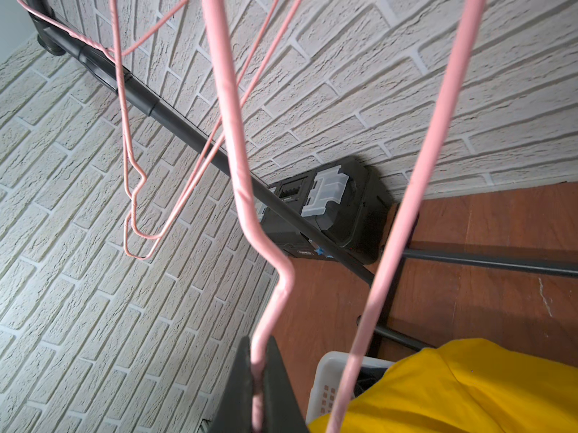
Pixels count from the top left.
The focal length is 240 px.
[request] quick check: pixel (503, 112) or pixel (184, 322) closer to cam?
[reply] Pixel (503, 112)
[request] Please verify whether the lens is less than 22 cm from pixel (33, 241). Answer yes or no.
[reply] No
[request] Where along the depth axis is pixel (32, 390), counting from the camera, in cm?
[reply] 52.4 cm
[request] Pixel (140, 136) further away than pixel (449, 396)? Answer yes or no.
[reply] Yes
[request] what depth is pixel (417, 124) at
(Unit: cm)
[reply] 48.1 cm
[request] need distance pixel (33, 241) to pixel (184, 322)
(Unit: cm)
[reply] 45.3 cm
